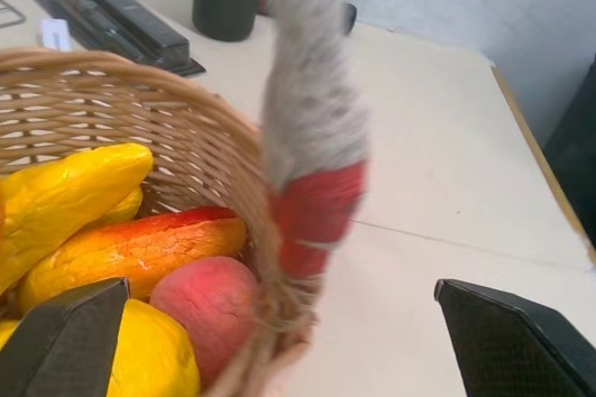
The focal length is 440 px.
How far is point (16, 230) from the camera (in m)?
0.197
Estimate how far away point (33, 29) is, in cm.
45.1
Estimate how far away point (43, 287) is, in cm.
20.8
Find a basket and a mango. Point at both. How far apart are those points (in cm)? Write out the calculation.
Basket: at (37, 105), depth ~ 23.4 cm
Mango: at (141, 249), depth ~ 21.7 cm
Offset across the image ~ 9.8 cm
Depth offset = 23.4 - 21.7 = 1.7 cm
Distance = sqrt(offset across the image**2 + depth offset**2) = sqrt(9.8**2 + 1.7**2) = 9.9 cm
